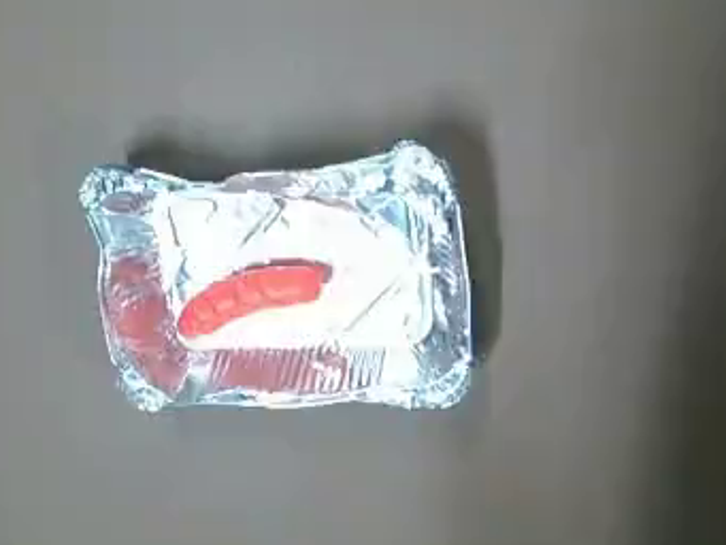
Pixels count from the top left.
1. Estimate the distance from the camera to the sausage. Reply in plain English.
Roughly 52.3 cm.
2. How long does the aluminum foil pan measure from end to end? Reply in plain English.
I'd put the aluminum foil pan at 22.9 cm.
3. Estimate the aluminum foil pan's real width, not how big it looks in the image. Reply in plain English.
roughly 14.5 cm
